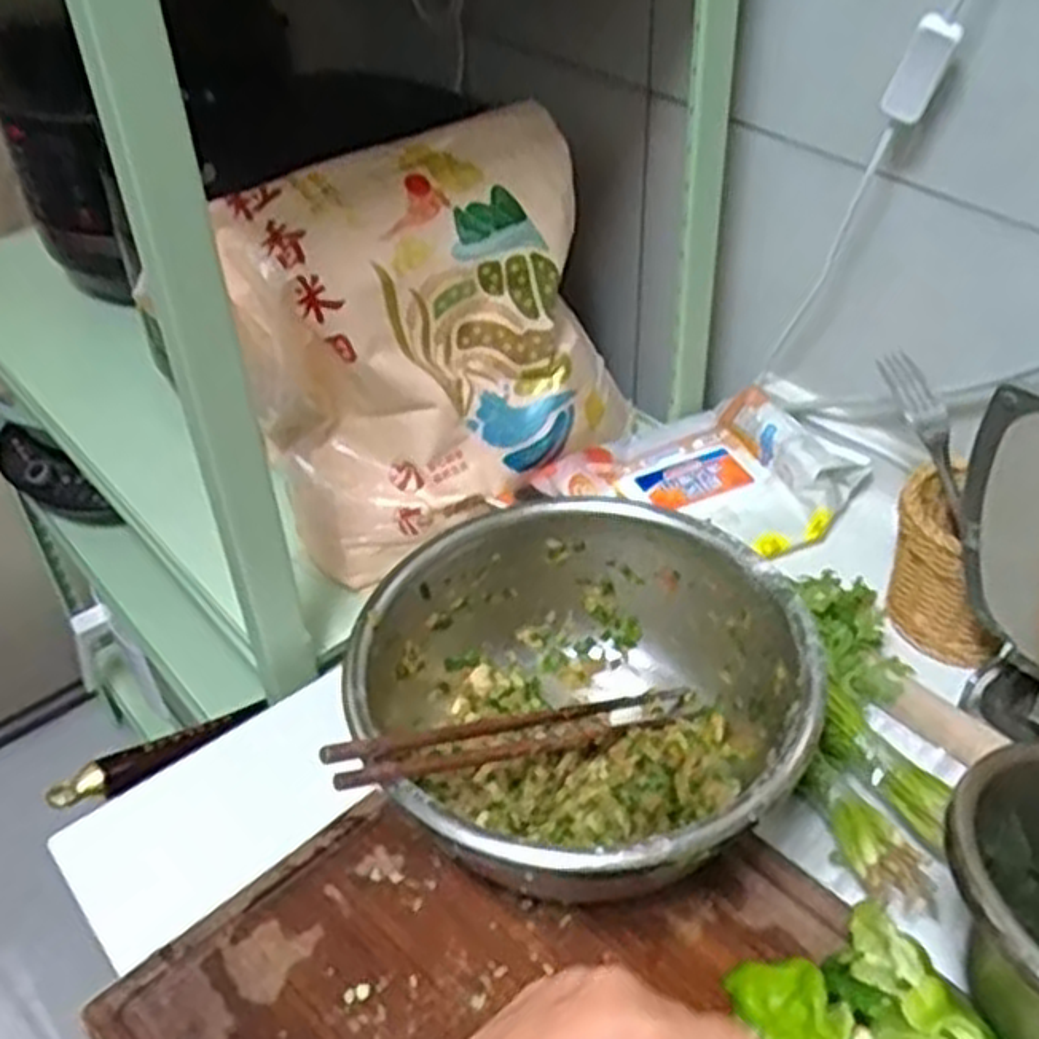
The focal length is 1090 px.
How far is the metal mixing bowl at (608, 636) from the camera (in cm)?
57.1
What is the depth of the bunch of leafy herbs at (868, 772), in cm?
62.7
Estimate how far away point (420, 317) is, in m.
0.70
